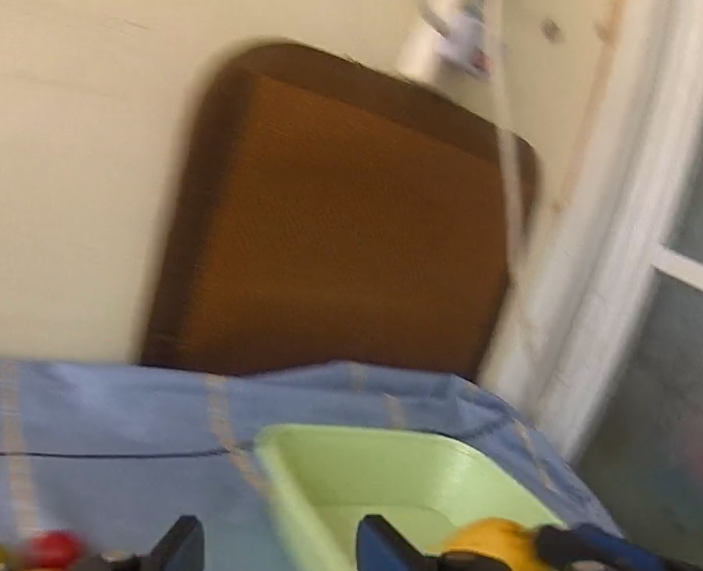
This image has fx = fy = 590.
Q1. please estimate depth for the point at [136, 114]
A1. 38.4 cm from the camera.

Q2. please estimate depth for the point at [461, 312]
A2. 59.0 cm from the camera.

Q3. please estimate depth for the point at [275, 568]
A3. 28.8 cm from the camera.

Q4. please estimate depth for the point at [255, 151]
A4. 41.4 cm from the camera.

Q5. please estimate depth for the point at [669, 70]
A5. 57.0 cm from the camera.

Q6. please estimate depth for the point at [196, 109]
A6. 38.5 cm from the camera.

